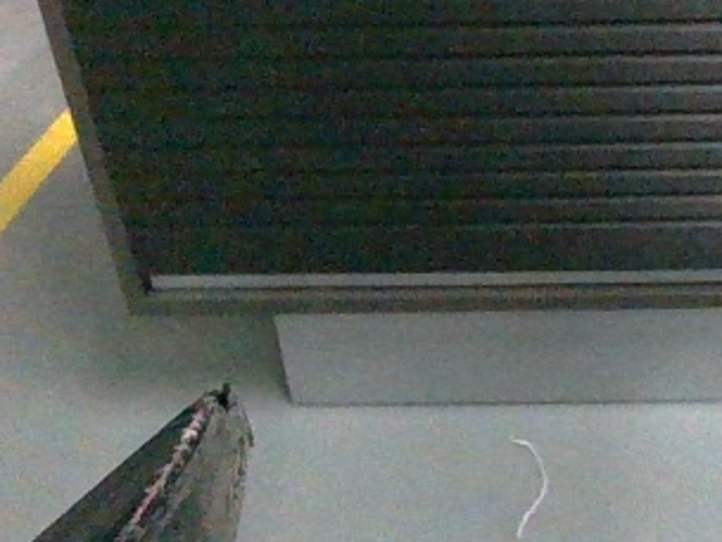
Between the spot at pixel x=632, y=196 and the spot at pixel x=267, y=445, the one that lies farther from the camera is the spot at pixel x=267, y=445.
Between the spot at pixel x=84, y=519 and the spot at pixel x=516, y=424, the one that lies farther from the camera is the spot at pixel x=516, y=424.
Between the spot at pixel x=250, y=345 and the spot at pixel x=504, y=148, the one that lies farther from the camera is the spot at pixel x=250, y=345.
